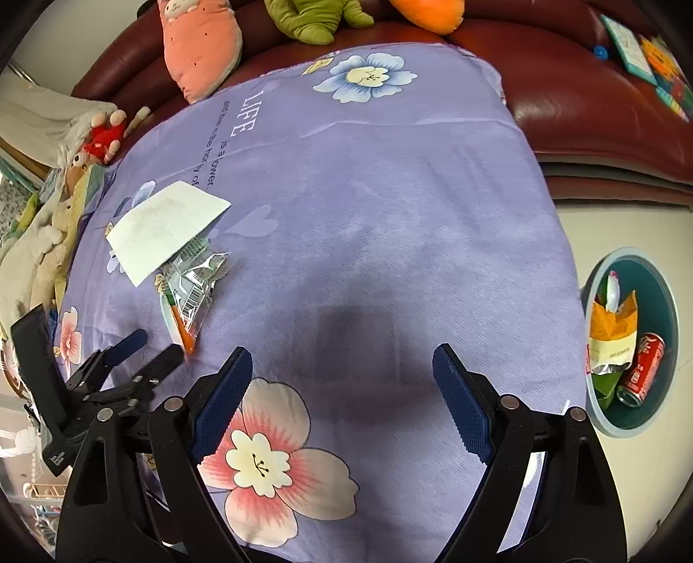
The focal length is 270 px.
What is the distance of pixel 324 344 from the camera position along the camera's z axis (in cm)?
18.9

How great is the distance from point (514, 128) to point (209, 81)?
0.757 metres

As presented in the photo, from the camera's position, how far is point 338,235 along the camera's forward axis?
214mm

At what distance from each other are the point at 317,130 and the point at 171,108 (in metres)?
0.799

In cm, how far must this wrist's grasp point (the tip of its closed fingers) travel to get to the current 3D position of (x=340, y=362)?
5.7

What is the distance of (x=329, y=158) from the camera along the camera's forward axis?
0.243 m

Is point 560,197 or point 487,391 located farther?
point 560,197

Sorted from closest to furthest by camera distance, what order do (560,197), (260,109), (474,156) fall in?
(474,156), (260,109), (560,197)

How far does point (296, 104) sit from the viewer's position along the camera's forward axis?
0.293 m

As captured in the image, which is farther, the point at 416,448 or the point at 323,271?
the point at 323,271

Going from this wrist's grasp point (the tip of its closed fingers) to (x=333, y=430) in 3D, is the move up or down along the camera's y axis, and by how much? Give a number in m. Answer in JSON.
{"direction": "down", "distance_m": 0.071}

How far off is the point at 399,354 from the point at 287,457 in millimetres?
118

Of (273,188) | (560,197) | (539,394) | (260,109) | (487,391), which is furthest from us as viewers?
(560,197)

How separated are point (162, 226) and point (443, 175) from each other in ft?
0.934

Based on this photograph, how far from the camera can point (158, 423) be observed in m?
0.058

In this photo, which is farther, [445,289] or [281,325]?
[281,325]

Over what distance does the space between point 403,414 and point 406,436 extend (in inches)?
0.66

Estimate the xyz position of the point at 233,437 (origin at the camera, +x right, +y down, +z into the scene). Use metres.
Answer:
(-0.092, 0.134, 0.183)

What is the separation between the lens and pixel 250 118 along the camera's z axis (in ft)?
1.026

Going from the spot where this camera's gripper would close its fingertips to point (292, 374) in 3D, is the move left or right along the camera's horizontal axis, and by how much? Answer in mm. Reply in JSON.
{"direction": "left", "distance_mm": 39}

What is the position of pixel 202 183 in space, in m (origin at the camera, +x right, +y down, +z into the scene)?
(-0.177, -0.122, 0.290)

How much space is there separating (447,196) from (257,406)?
8.95 inches

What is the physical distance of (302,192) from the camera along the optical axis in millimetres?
239

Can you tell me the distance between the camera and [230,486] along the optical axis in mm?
169

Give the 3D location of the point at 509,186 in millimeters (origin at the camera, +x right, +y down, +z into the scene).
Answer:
(144, -80, 187)

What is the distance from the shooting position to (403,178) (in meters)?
0.213

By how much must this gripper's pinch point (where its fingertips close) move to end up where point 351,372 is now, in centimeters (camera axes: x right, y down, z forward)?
(0.6, 2.8, 4.8)
